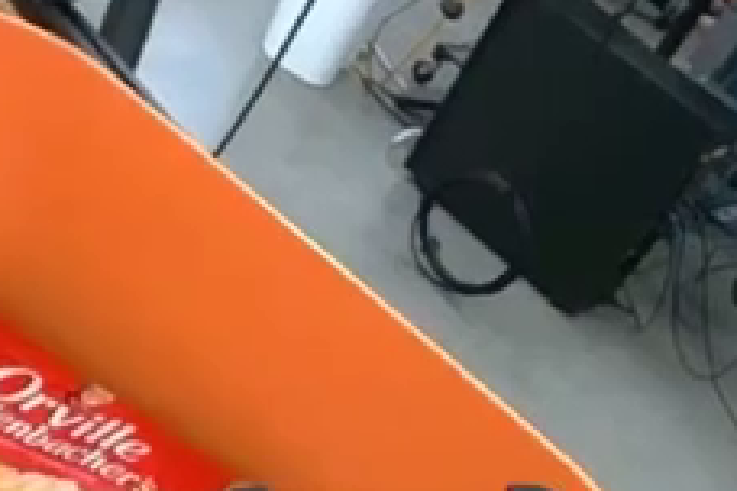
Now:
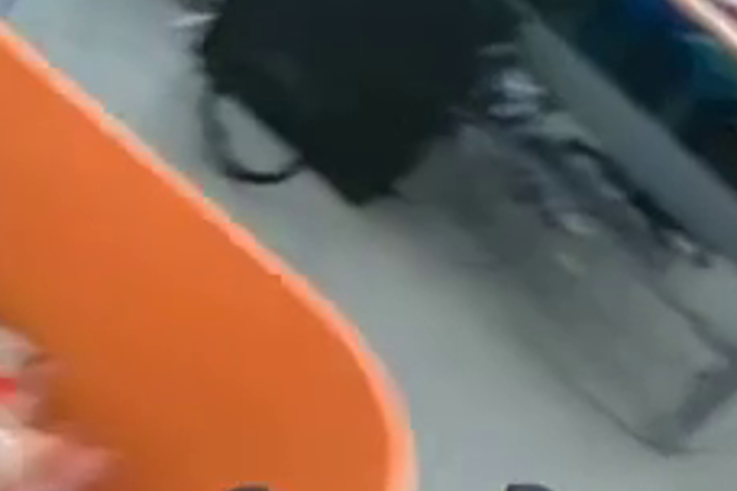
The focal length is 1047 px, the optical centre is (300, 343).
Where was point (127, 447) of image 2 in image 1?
out of view
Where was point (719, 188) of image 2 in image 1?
out of view
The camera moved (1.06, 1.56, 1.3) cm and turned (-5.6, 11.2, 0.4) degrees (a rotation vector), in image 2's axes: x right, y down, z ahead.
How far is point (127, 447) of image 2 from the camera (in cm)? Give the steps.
Same point in image 1: out of view, so can't triangulate
Depth ≈ 29.2 cm
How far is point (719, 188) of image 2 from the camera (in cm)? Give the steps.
Same point in image 1: out of view, so can't triangulate
Depth ≈ 230.4 cm
